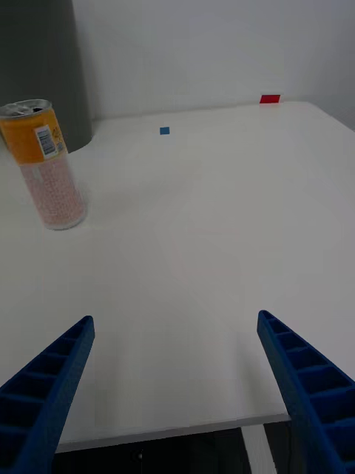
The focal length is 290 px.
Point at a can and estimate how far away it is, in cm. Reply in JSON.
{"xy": [48, 167], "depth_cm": 29.0}
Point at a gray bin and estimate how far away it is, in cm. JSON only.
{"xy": [44, 67], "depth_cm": 41.9}
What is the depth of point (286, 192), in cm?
37.3
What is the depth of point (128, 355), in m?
0.218
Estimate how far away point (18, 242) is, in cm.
33.0
